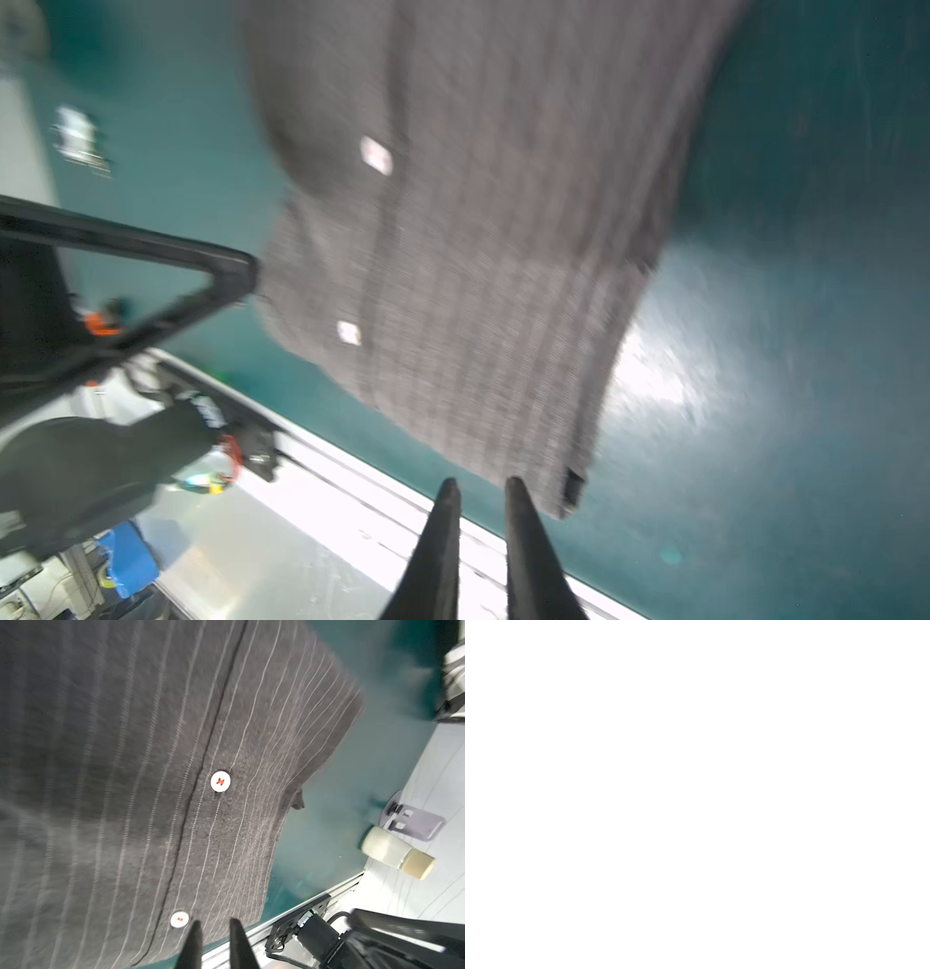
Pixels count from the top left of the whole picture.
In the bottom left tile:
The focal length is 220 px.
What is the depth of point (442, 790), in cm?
47.0
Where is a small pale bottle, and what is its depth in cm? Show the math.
Location: (395, 853)
Opposite edges: (390, 866), (403, 841)
Apparent size = sqrt((403 - 390)^2 + (866 - 841)^2) = 28 px
Physical size: about 5.3 cm
Distance from the camera = focal length * physical size / apparent size = 220 * 5.3 / 28 = 41.6 cm
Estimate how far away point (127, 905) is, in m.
0.127
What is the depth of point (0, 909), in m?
0.098
